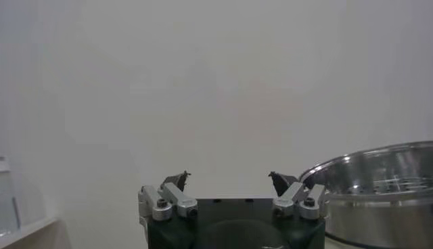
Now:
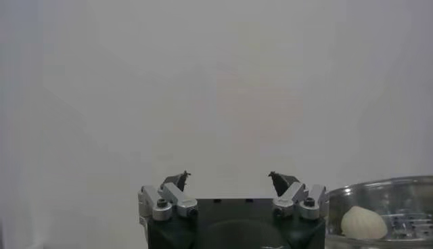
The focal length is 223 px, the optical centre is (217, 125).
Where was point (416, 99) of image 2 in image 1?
[417, 70]
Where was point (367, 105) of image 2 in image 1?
[368, 77]
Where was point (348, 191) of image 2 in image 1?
[347, 159]
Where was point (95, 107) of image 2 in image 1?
[96, 84]
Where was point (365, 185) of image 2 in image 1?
[364, 153]
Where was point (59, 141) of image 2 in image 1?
[63, 119]
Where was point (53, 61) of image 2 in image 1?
[51, 38]
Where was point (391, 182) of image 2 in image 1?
[388, 149]
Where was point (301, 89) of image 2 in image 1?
[302, 62]
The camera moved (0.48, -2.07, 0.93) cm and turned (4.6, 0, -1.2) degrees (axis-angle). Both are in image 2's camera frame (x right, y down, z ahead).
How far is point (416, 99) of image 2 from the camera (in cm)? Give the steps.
Match in image 1: (417, 70)
Lens distortion: small
Corrected for the turn = (417, 70) rotated by (-4.6, 0, 1.2) degrees = (415, 93)
Shift in y = 93 - 99 = -6 px, too small to triangulate
Estimated depth ~ 65.2 cm
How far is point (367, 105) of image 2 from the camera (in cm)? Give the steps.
Match in image 1: (368, 77)
Lens distortion: small
Corrected for the turn = (368, 77) rotated by (-4.6, 0, 1.2) degrees = (367, 99)
Shift in y = 99 - 105 = -6 px, too small to triangulate
Estimated depth ~ 65.8 cm
